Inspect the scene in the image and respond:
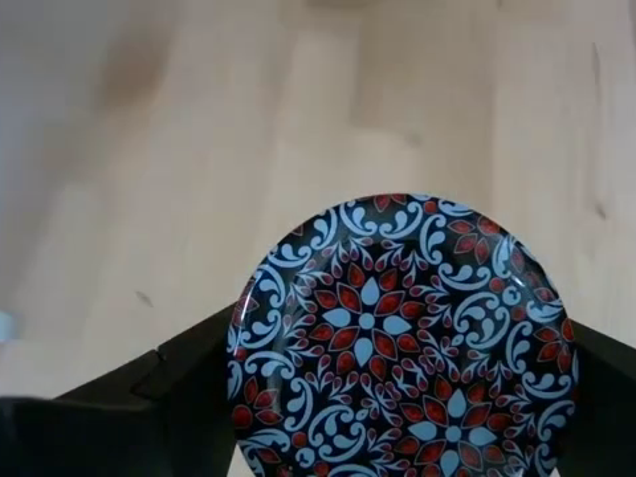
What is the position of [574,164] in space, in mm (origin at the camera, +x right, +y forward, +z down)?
(163, 261, -47)

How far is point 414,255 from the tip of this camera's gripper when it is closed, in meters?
0.04

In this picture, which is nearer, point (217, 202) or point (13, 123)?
point (217, 202)

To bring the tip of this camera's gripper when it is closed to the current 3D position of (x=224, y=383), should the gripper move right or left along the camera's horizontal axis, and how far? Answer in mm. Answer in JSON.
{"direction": "left", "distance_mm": 34}

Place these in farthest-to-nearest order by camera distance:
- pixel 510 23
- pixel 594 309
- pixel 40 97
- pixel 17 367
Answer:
pixel 40 97
pixel 510 23
pixel 17 367
pixel 594 309

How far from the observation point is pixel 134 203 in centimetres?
28.8

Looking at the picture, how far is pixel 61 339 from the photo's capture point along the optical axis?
262 millimetres

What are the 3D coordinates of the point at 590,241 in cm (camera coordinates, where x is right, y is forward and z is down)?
(16.2, 24.4, 0.2)

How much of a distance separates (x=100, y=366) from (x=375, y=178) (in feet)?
0.65

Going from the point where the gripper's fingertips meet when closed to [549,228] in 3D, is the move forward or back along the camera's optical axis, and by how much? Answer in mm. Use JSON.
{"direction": "forward", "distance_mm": 141}

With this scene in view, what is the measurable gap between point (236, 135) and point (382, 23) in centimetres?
13.7

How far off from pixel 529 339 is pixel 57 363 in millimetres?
272

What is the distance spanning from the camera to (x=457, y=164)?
270 millimetres

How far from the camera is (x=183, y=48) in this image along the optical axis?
32.8cm

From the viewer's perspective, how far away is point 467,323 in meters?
0.07

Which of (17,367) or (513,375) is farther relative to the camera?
(17,367)

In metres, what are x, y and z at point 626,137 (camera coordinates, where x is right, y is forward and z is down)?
(0.199, 0.263, -0.066)

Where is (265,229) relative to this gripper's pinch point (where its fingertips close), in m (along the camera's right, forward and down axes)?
(-0.049, 0.162, -0.026)

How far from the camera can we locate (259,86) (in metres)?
0.31

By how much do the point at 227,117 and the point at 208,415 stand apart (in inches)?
10.22

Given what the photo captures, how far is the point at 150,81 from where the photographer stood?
320mm

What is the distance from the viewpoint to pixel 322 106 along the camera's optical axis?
0.30 meters

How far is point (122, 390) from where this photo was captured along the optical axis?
6.2 cm

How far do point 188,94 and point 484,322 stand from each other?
295mm

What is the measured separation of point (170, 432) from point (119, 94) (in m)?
0.31

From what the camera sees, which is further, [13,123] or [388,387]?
[13,123]

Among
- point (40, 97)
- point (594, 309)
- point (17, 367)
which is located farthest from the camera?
point (40, 97)
